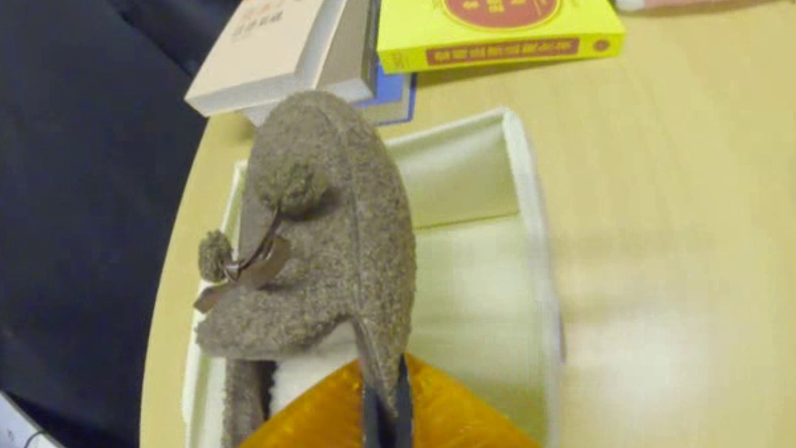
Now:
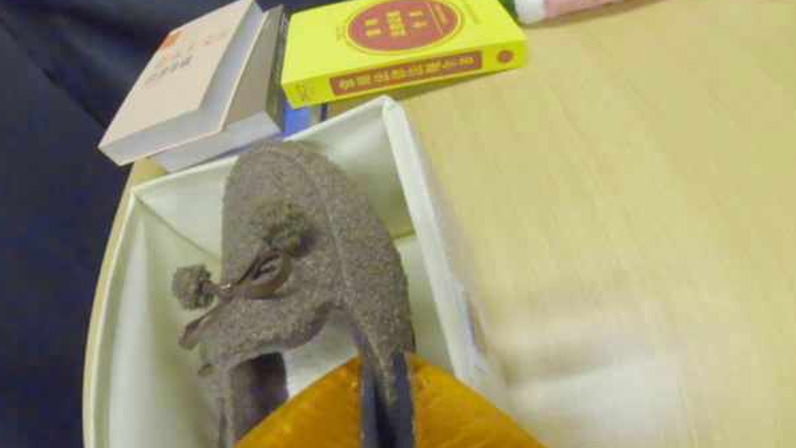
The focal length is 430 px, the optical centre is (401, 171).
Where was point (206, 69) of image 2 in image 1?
[299, 29]
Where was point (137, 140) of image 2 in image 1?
[226, 95]
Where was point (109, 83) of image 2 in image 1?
[193, 28]
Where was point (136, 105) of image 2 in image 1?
[224, 58]
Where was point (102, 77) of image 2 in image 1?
[185, 22]
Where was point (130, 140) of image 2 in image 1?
[219, 95]
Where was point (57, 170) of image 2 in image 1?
[137, 116]
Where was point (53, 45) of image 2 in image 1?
out of view
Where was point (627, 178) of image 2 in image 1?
[701, 188]
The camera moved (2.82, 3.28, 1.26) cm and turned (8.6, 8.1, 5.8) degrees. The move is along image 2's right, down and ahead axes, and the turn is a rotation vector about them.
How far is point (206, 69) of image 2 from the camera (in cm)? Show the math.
Same point in image 1: (299, 29)
Lens distortion: too large to triangulate
Depth ≈ 42.8 cm
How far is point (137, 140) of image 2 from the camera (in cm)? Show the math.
Same point in image 1: (226, 95)
Lens distortion: too large to triangulate
Depth ≈ 40.5 cm
